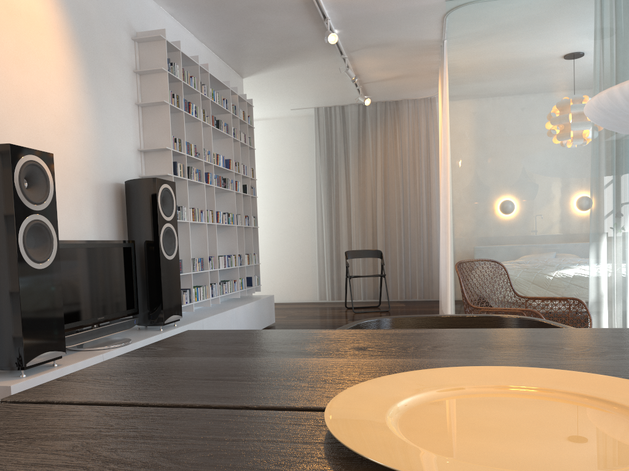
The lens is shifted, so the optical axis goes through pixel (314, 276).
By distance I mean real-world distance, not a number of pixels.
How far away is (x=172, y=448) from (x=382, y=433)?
19 cm

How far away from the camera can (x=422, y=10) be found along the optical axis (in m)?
4.55

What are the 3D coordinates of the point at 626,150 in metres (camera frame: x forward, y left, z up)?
(4.18, -2.40, 0.97)

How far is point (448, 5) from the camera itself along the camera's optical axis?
4.38m

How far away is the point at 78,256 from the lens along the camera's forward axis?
2916 millimetres

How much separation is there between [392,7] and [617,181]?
227 cm

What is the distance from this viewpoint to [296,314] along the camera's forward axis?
680cm

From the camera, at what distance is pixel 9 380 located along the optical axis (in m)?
2.31

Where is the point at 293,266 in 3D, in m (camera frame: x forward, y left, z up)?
(8.18, 0.31, 0.15)

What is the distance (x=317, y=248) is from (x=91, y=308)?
16.2 feet

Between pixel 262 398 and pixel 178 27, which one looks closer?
pixel 262 398

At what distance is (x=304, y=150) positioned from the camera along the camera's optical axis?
26.4 feet

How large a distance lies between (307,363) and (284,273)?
743 cm

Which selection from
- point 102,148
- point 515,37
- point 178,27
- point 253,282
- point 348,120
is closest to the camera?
point 102,148

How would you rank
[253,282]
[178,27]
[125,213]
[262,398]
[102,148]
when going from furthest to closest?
[253,282]
[178,27]
[125,213]
[102,148]
[262,398]

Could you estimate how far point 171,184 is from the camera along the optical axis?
3704 millimetres

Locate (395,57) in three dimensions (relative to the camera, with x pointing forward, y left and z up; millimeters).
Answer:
(5686, -852, 2296)

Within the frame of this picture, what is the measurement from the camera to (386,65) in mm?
5929

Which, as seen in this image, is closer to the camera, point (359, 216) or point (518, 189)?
point (518, 189)

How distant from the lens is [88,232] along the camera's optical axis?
10.9 feet

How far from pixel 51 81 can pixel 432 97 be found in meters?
5.45

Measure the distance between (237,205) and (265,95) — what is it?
2.22 meters

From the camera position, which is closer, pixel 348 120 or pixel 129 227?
pixel 129 227
